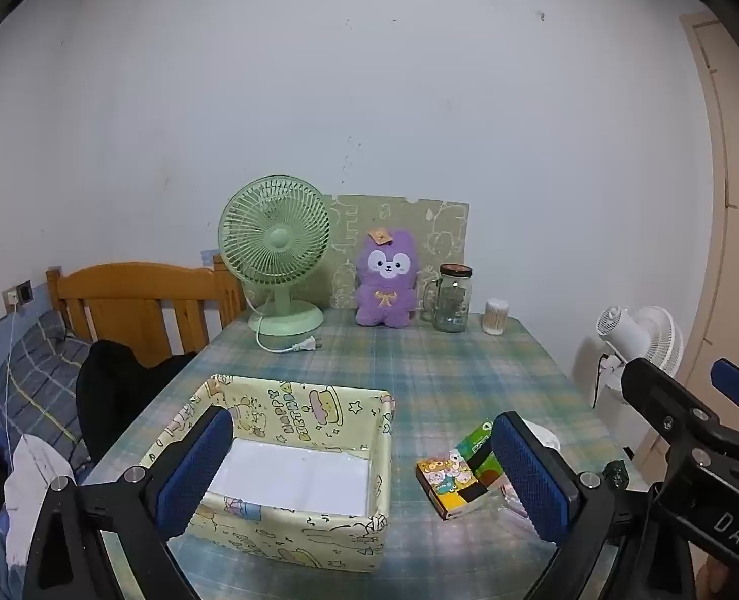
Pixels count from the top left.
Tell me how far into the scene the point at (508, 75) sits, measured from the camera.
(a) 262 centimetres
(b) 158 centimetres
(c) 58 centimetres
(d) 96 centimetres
(c)
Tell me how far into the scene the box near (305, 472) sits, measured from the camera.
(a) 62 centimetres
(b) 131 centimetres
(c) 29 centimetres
(c)
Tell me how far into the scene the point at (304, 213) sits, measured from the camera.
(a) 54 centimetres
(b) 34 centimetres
(a)
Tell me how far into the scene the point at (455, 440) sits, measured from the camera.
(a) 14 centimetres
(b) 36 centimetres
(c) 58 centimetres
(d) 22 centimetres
(b)
